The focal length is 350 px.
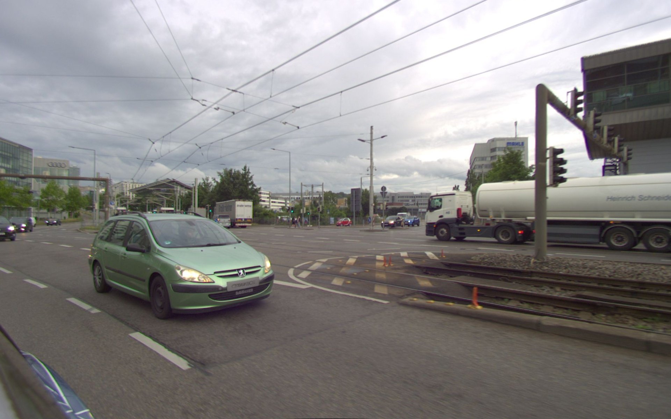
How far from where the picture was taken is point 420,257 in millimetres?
12939

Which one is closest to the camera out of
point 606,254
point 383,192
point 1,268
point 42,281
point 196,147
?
point 42,281

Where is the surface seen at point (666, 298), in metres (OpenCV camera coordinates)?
(6.38, 1.66, 6.63)

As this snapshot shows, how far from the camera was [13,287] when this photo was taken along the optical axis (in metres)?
7.53

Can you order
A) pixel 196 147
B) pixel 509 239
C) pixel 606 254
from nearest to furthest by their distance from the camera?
pixel 606 254 → pixel 509 239 → pixel 196 147

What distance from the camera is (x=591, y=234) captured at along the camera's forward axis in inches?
630

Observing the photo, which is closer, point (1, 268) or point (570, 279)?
point (570, 279)

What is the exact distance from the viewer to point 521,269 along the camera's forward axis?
10352 mm

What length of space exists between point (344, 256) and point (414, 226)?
40309 mm

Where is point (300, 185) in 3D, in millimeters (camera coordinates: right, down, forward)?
(-5968, -4538, 70037)

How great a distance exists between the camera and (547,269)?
992 cm

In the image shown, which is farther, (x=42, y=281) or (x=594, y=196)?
(x=594, y=196)

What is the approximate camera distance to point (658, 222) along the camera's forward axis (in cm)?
1437

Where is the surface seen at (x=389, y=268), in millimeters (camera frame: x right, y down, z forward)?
(1734, 1703, 10195)

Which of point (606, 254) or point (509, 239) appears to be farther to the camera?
point (509, 239)

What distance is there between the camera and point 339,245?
64.6 ft

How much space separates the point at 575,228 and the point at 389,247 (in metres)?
8.76

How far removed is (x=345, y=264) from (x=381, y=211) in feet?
90.3

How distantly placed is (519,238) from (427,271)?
10.8 metres

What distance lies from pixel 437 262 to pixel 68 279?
10.5m

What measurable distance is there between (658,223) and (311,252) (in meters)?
14.6

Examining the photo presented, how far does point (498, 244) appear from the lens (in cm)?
1933

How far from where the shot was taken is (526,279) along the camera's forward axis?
830 cm
